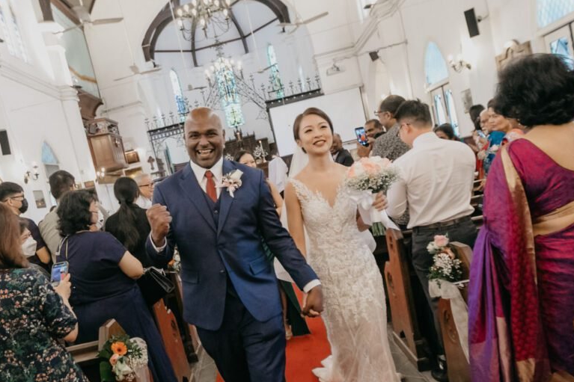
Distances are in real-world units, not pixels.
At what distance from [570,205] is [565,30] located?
705 cm

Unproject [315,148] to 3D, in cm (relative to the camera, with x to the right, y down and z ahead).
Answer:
(14, -23, 297)

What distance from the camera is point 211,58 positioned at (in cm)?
3107

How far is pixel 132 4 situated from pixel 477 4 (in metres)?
13.4

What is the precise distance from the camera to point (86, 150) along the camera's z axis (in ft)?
52.1

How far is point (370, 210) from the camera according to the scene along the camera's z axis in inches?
123

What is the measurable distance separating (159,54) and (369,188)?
1102 inches

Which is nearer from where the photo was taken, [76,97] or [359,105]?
[76,97]

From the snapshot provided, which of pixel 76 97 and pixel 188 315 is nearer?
pixel 188 315

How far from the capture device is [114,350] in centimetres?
249

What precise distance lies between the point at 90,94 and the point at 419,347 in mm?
16997

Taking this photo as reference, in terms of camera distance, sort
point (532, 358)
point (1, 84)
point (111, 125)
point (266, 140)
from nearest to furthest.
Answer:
point (532, 358) < point (1, 84) < point (111, 125) < point (266, 140)

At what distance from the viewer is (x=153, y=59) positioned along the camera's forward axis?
20.9 metres

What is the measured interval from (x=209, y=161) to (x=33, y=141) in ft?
38.6

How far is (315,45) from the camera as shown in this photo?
19477 mm

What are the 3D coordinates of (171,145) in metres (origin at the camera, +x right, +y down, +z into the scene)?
(-5.76, -2.21, 24.77)

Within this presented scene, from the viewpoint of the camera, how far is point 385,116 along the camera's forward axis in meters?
4.64

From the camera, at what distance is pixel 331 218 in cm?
301

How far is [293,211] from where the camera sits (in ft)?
10.1

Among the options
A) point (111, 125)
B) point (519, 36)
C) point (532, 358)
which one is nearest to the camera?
point (532, 358)

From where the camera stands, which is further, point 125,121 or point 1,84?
point 125,121

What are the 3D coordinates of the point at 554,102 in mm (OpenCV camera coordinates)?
(974, -318, 2115)

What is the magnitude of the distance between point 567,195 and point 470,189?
1.33 metres
